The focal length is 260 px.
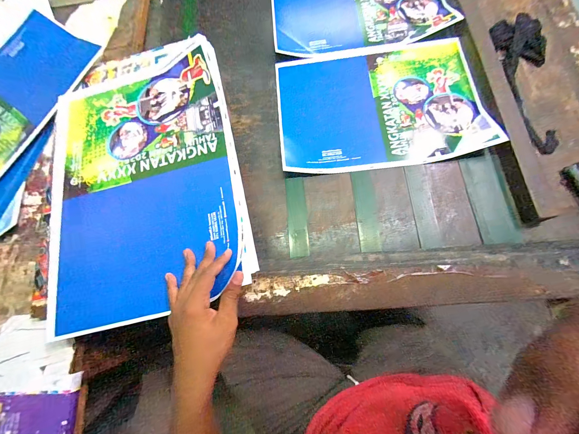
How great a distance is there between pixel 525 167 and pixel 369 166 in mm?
280

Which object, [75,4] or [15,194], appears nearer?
[15,194]

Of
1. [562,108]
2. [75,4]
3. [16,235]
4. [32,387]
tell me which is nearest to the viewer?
[32,387]

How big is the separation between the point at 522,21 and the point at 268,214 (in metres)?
0.75

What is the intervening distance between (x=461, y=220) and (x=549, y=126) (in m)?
0.29

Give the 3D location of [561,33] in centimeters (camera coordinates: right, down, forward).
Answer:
(66.2, -44.7, 62.1)

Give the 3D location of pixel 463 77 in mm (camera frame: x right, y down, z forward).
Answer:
(405, -325, 594)

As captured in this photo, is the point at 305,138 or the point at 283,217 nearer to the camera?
the point at 283,217

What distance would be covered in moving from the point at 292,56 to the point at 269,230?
461 mm

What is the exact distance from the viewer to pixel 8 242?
1.595 ft

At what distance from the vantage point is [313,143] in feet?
1.95

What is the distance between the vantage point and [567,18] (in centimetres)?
64.0

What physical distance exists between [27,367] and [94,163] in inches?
13.82

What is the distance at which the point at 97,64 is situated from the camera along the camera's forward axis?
0.56 metres

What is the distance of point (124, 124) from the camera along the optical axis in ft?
1.54

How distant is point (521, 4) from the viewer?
2.188 ft

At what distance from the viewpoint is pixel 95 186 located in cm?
44.1

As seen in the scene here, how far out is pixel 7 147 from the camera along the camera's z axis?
1.774 ft

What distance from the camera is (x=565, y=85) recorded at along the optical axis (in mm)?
567

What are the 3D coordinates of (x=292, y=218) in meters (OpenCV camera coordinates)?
(0.007, 0.002, 0.539)

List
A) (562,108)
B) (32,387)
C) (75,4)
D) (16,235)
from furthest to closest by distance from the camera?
(75,4) > (562,108) > (16,235) > (32,387)

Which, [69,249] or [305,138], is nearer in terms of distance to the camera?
[69,249]

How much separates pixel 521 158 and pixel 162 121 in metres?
0.67
